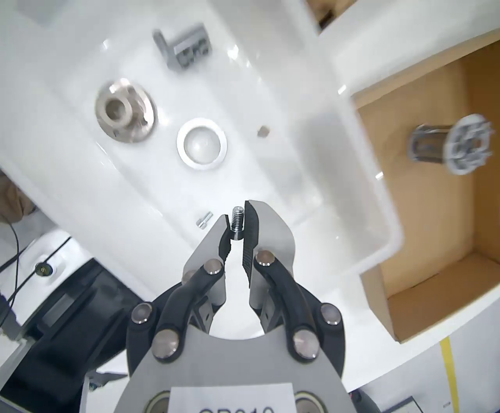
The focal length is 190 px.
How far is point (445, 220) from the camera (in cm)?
27.0
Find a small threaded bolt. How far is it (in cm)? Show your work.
Position in the image: (236, 223)
Opposite edges: (235, 239), (238, 206)
Apparent size = √((238 - 235)² + (239 - 206)²) = 33 px
Actual size ≈ 2.0 cm
Depth = focal length · actual size / apparent size = 190 · 2.0 / 33 = 11.5 cm
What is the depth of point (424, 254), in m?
0.28
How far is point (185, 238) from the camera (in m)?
0.24
